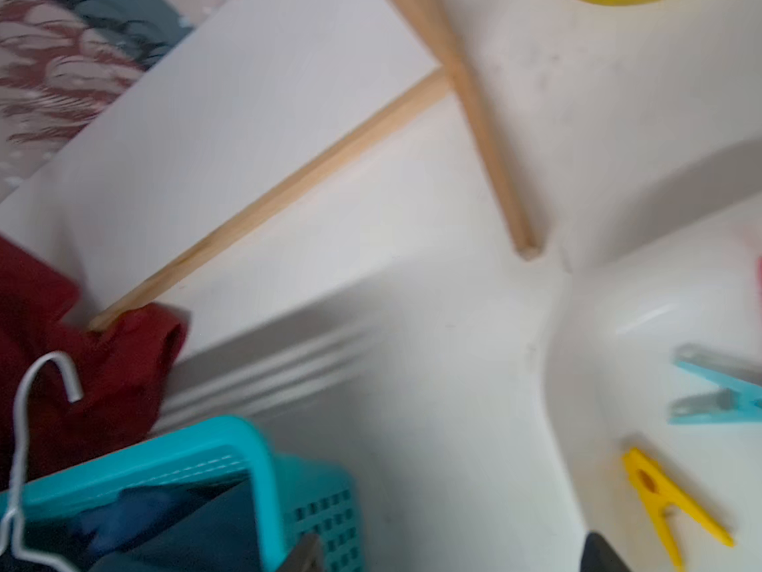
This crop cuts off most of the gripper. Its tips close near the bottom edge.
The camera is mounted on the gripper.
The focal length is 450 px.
To be in line with the teal plastic basket at pixel (305, 497), the fingertips should slide 7.6 cm left.
